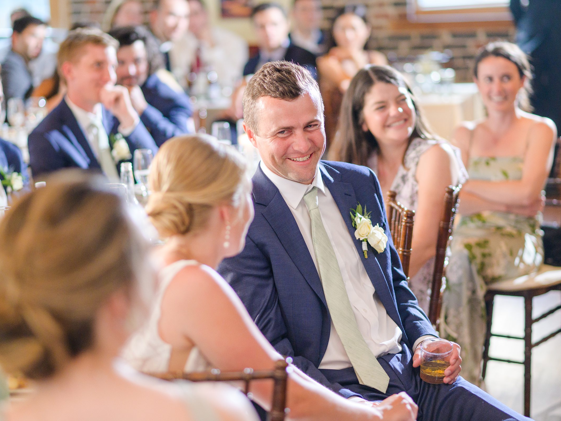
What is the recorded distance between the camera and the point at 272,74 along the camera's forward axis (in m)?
1.86

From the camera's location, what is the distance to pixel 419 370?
5.80 ft

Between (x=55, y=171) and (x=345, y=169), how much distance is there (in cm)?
183

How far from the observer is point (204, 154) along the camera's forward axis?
119cm

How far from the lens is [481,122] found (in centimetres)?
334

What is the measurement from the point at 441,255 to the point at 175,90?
10.1 ft

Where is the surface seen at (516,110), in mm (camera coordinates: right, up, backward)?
(1217, 516, -3230)

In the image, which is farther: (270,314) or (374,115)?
(374,115)

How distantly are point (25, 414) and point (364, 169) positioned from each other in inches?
55.0

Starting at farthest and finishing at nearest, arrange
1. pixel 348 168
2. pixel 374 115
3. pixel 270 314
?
pixel 374 115, pixel 348 168, pixel 270 314

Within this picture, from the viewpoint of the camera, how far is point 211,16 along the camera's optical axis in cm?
839

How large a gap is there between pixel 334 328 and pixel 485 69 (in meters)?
2.04

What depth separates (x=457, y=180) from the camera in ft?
8.32

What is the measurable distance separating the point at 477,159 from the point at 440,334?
995 millimetres

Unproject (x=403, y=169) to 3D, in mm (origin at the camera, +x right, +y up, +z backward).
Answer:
(501, 167, -2555)

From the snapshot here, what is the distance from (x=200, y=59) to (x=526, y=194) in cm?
466

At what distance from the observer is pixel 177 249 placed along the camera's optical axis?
121cm

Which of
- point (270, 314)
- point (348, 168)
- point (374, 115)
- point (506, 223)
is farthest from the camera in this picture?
point (506, 223)

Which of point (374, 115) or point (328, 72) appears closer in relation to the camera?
point (374, 115)

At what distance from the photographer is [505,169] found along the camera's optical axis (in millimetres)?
3150

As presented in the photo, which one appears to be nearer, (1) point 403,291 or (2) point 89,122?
(1) point 403,291

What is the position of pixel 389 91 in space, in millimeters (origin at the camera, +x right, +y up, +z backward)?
(441, 483, -2552)

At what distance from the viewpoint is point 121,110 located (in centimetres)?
353
